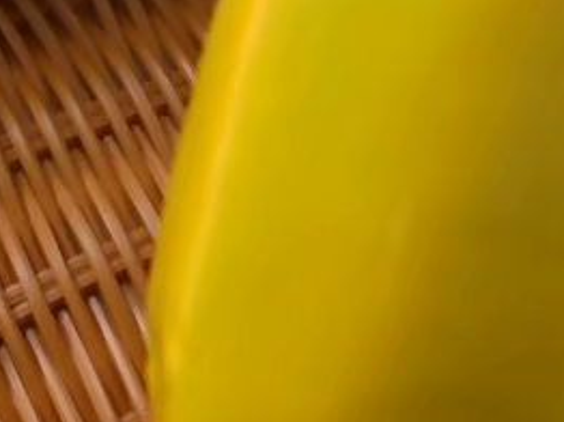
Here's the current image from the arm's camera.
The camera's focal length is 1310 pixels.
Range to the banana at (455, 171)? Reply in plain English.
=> Along the camera's viewing axis, the banana at (455, 171) is 6.7 cm out.
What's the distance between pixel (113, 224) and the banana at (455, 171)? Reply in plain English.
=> Measured point to point, pixel (113, 224) and the banana at (455, 171) are 14.5 cm apart.
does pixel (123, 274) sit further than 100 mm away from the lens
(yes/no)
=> yes
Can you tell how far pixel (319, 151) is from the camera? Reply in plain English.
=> Pixel (319, 151) is at a depth of 6.9 cm.
